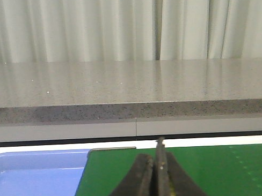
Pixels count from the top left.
Input: How far sideways must you move the gripper to be aligned with the green conveyor belt at (239, 172) (cm)? Answer in a sentence.
Output: That's 12.4 cm right.
Input: Looking down the gripper's axis, how far ahead of the tips is the green conveyor belt at (239, 172) (cm)? Answer in a sentence.
Output: That'd be 22.0 cm.
